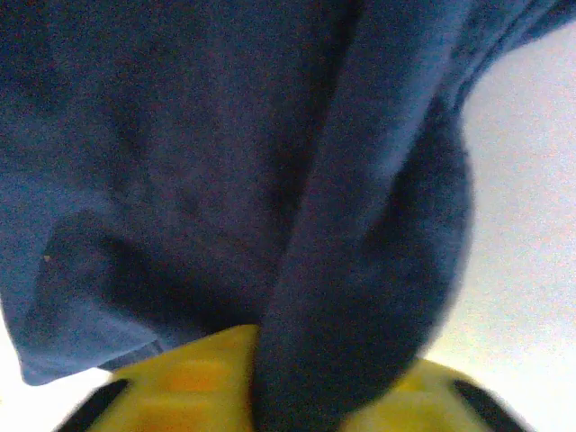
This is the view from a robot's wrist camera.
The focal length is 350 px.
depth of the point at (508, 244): 0.072 m.
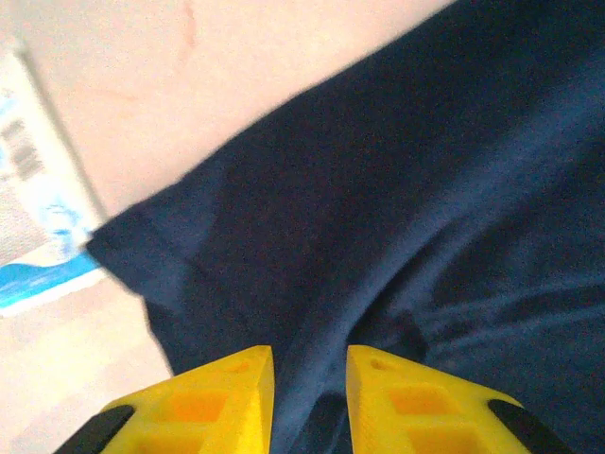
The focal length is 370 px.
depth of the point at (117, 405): 0.064 m.
